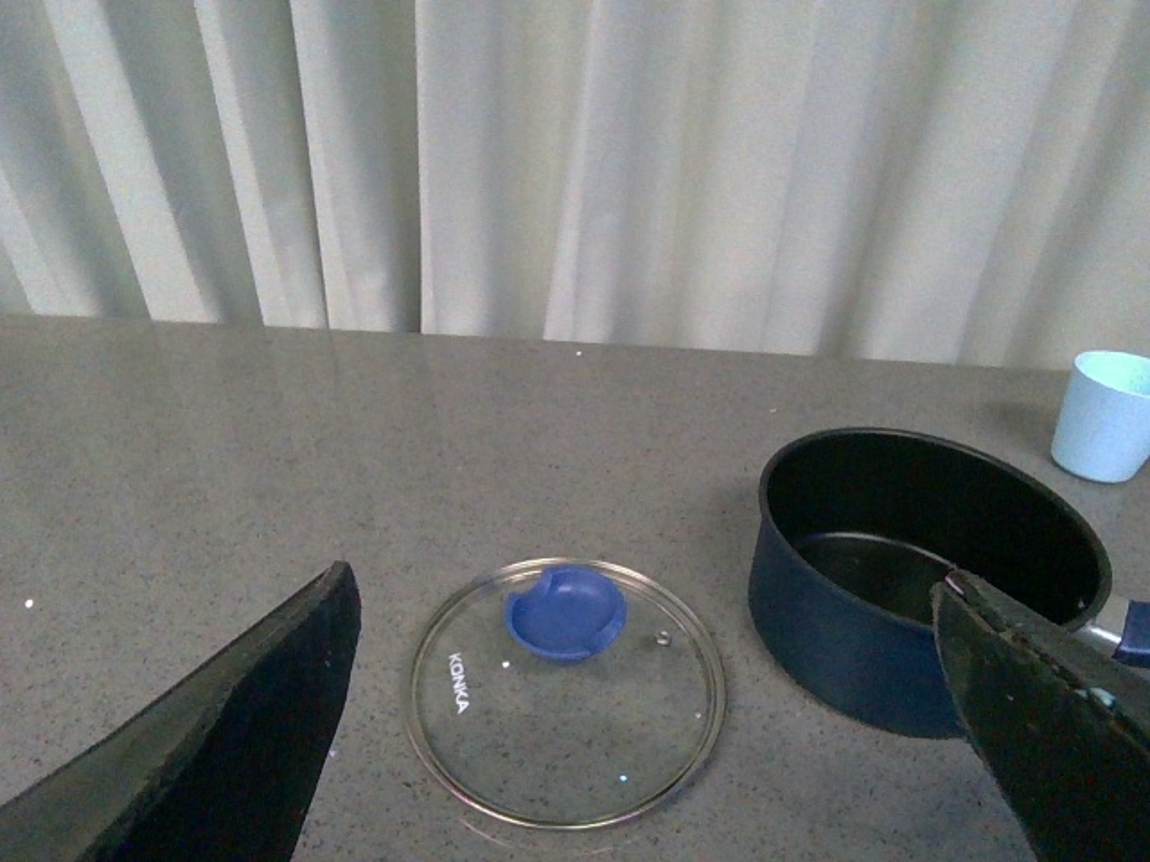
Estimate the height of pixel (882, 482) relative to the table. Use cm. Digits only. 4.9
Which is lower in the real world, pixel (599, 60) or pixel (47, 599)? pixel (47, 599)
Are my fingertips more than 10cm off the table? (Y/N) Y
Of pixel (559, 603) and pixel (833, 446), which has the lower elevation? pixel (559, 603)
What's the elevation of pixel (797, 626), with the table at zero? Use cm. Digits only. 4.1
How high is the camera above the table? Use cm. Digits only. 30.7
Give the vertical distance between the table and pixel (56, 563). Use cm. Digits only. 0.0
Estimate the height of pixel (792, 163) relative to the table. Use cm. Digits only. 18.9
